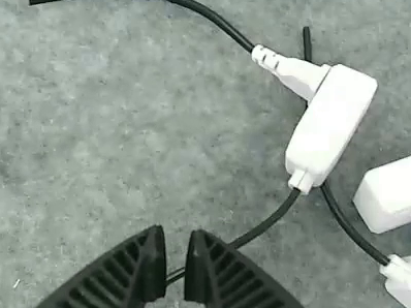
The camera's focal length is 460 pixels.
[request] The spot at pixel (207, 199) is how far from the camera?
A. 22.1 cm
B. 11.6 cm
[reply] A
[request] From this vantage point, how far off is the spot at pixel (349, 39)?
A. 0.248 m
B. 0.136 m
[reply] A
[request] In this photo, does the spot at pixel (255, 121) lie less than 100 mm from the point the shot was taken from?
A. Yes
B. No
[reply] B
